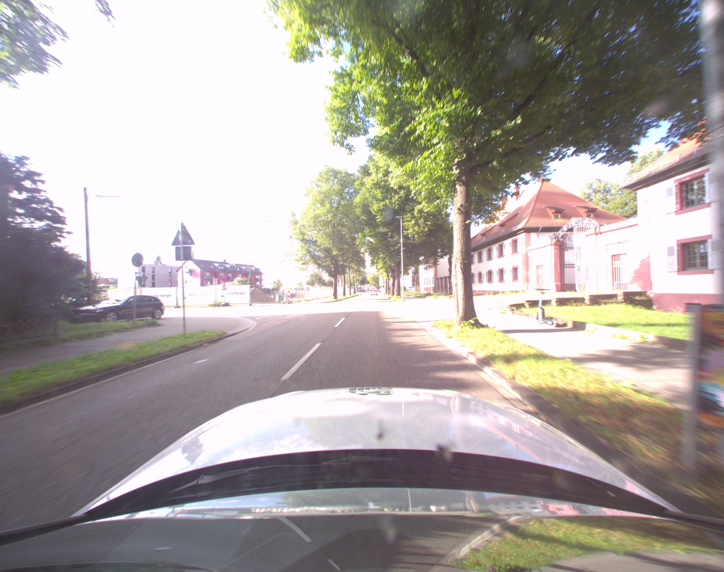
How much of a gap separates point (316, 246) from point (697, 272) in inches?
1286

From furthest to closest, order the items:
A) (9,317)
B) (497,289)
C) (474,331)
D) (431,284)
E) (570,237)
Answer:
1. (431,284)
2. (497,289)
3. (570,237)
4. (9,317)
5. (474,331)

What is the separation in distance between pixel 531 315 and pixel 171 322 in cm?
1618

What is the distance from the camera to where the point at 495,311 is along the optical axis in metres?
13.6

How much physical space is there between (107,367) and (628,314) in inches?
646

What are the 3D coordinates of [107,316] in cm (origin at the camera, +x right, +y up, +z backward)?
(-1207, -145, -1259)

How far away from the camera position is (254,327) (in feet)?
37.3

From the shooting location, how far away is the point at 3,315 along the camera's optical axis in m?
8.14

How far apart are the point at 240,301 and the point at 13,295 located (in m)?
17.4

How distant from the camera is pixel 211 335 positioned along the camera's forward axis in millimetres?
8834

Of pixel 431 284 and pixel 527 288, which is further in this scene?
pixel 431 284

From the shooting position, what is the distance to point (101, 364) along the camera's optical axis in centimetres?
528

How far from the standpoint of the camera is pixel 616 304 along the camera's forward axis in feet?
44.9

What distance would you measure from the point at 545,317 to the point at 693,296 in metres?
9.89

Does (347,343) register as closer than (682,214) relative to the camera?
Yes

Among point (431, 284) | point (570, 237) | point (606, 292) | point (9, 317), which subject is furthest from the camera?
point (431, 284)

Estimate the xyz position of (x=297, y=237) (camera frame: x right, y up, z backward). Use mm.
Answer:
(-8657, 5735, -33803)

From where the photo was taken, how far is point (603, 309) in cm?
1291

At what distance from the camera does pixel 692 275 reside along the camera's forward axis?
12.9 metres

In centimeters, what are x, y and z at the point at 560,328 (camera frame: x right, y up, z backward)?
(593, -134, -832)

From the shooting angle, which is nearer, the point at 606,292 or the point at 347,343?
the point at 347,343

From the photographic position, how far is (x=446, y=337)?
735 cm

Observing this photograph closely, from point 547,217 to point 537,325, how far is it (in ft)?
78.0
